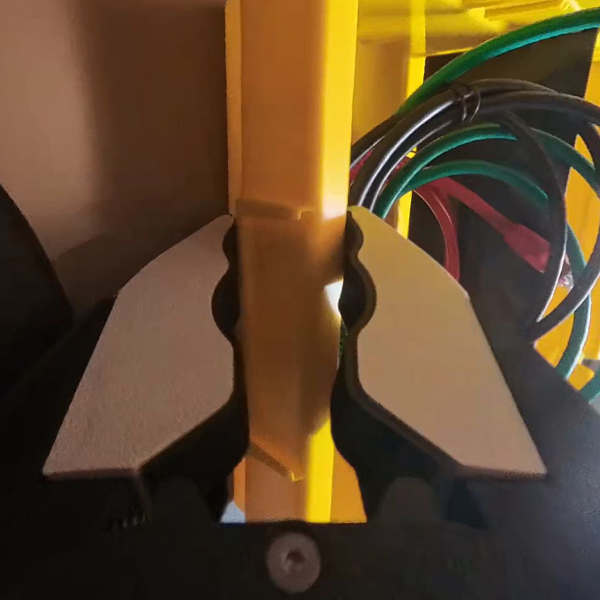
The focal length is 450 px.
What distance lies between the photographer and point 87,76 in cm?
10.3

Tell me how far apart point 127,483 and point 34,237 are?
61mm

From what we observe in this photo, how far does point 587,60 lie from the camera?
0.603 ft

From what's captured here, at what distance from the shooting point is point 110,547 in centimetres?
5.4

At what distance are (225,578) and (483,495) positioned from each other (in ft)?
0.11

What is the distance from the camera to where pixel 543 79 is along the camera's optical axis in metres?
0.19

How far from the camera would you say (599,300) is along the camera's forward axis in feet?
0.97

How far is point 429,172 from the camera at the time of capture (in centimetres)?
17.3

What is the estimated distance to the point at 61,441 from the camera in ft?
0.23

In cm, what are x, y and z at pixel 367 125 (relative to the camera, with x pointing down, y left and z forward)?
(-7.5, -2.8, 18.0)

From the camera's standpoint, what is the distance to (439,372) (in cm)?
7.9

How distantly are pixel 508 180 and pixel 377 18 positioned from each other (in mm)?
81

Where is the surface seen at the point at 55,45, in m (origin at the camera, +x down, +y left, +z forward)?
(-0.060, 0.057, 0.096)

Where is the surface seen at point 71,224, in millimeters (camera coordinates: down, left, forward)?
(-20, 59, 111)

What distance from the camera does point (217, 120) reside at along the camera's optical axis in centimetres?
13.7
